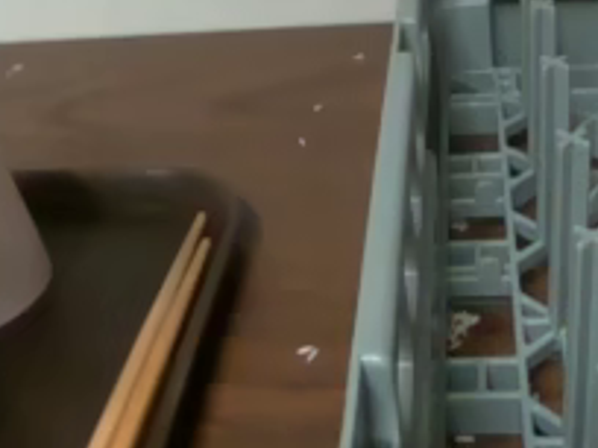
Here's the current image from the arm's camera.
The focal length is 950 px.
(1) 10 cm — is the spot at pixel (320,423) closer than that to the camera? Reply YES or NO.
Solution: NO
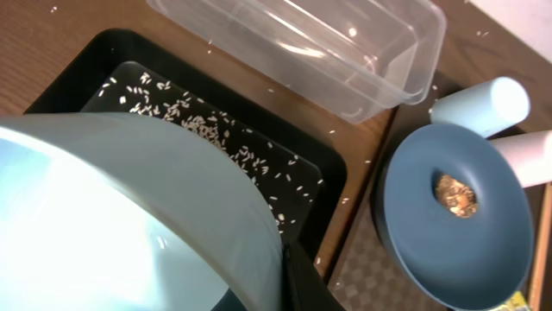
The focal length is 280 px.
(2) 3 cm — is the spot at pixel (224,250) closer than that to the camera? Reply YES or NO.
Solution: NO
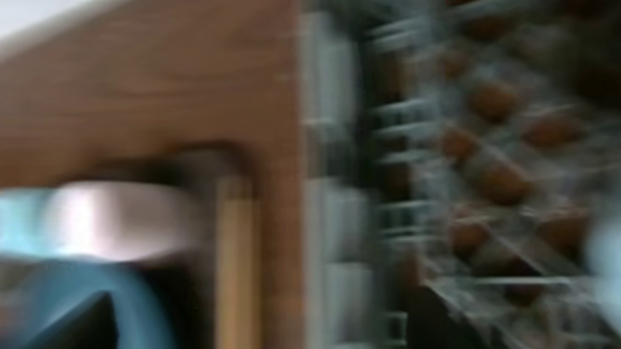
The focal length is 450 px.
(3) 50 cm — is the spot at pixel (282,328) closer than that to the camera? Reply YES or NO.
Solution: YES
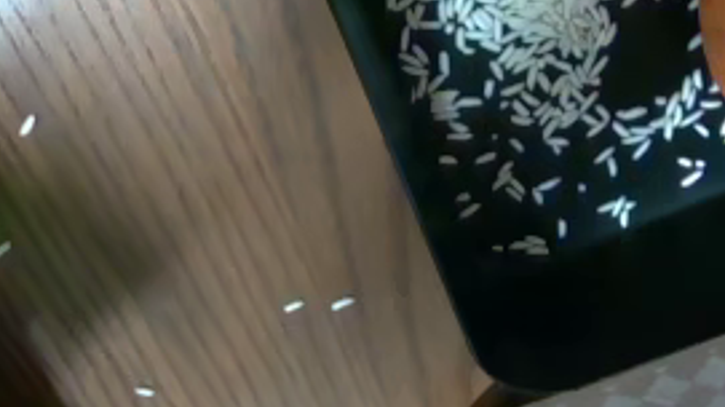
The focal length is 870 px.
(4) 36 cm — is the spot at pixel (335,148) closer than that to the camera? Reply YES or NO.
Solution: YES
